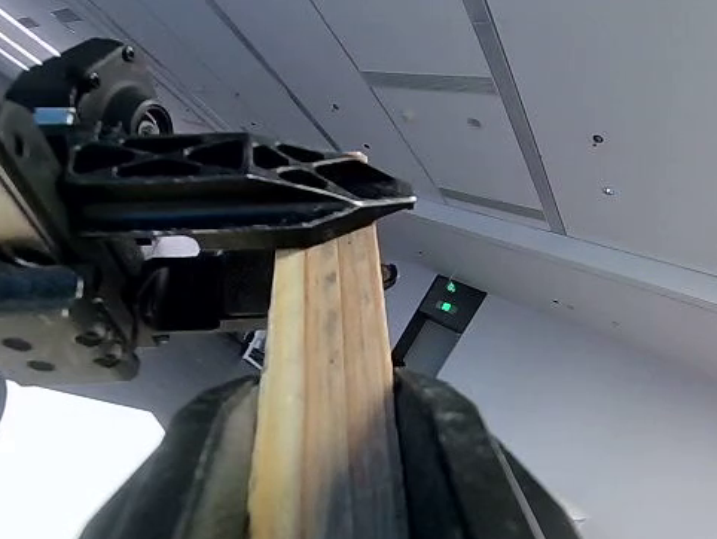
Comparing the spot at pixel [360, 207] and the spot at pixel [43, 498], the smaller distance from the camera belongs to the spot at pixel [360, 207].
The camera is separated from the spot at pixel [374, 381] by 8.9 cm.
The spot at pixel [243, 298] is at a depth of 15.4 cm.
